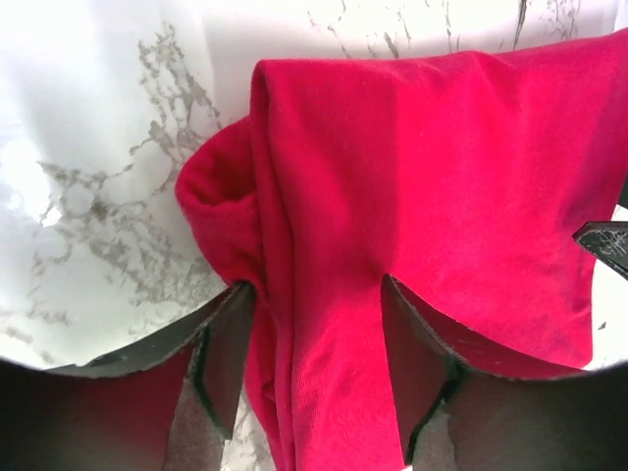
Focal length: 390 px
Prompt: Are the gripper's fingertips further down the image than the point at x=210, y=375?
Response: No.

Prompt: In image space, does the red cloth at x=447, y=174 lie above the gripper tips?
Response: Yes.

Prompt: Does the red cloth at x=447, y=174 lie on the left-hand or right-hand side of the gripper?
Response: In the photo, the red cloth at x=447, y=174 is found to the right of the gripper.

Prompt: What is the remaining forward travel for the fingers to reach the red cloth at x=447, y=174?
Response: Measured along the approach axis, the fingertips are short of the red cloth at x=447, y=174 by 3.1 cm.

